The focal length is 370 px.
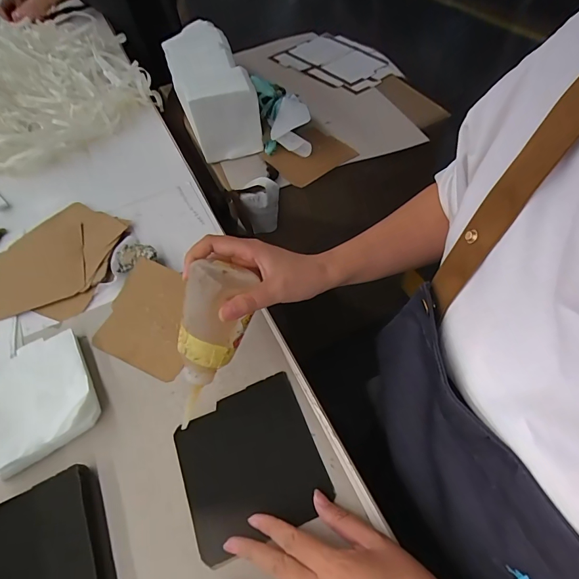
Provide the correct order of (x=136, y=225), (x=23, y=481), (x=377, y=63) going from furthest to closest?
(x=377, y=63), (x=136, y=225), (x=23, y=481)

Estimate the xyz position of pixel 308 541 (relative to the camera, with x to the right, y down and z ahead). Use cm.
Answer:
(1.5, 20.0, 29.1)

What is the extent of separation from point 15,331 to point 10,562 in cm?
25.4

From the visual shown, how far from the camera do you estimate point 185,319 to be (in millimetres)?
329

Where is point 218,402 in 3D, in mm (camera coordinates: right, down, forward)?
(-76, 120, 392)

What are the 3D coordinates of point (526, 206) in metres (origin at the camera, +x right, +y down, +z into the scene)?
(0.144, -0.051, 0.224)

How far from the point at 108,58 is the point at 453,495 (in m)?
0.870

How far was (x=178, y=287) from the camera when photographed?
477 mm

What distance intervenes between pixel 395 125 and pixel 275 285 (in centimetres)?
52.2

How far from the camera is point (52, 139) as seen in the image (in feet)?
2.232

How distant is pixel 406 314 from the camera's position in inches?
12.95

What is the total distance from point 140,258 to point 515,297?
0.427 m

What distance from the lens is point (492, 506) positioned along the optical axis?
0.793 feet

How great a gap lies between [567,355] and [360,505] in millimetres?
218

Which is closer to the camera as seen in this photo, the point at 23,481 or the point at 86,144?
the point at 23,481

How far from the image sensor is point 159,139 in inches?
27.26

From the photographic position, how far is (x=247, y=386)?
0.399 metres

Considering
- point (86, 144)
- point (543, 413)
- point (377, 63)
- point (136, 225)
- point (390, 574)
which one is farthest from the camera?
point (377, 63)

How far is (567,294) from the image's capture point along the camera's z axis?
0.196 metres

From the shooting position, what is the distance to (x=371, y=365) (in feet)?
1.968

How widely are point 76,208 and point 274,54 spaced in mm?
637

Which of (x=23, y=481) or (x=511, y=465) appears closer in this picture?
(x=511, y=465)

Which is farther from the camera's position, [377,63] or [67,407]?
[377,63]
